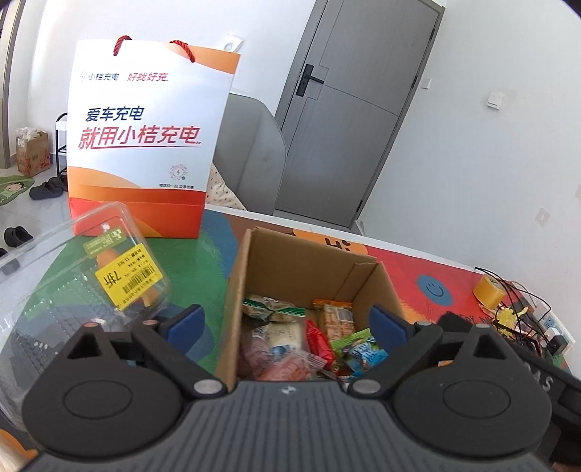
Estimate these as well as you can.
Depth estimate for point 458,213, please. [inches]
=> 43.2 inches or so.
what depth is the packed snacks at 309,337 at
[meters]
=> That's 0.256 meters.
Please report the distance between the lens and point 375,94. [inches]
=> Maybe 62.7 inches.
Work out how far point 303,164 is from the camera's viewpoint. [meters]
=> Maybe 1.878 meters.
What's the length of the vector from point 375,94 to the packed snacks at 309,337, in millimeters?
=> roughly 1841 millimeters
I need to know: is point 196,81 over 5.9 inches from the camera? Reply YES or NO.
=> YES.
